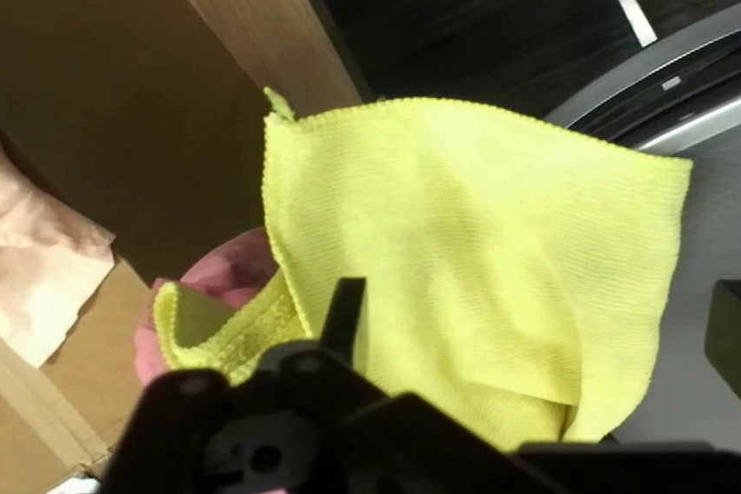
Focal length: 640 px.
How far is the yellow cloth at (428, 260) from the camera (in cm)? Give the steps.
Real span ≈ 13.2 cm
Edges: (265, 220), (659, 318)
Apparent span = √((659 − 265)² + (318 − 220)²) = 406 px
Depth = focal length × real span / apparent span = 640 × 13.2 / 406 = 20.8 cm
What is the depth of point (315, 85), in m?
0.617
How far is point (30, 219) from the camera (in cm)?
38.3
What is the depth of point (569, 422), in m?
0.261
